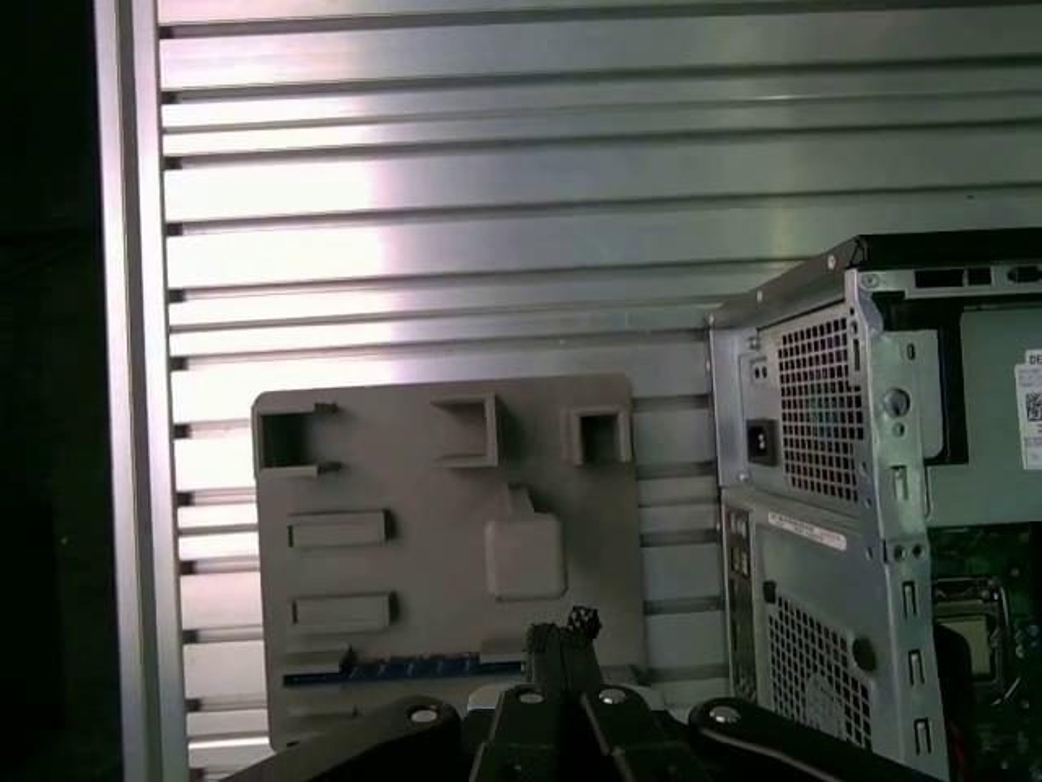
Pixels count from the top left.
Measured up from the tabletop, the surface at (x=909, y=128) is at 0 millimeters.
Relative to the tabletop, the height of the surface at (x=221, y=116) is 0 millimeters.
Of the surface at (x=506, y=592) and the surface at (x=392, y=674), the surface at (x=506, y=592) is higher.
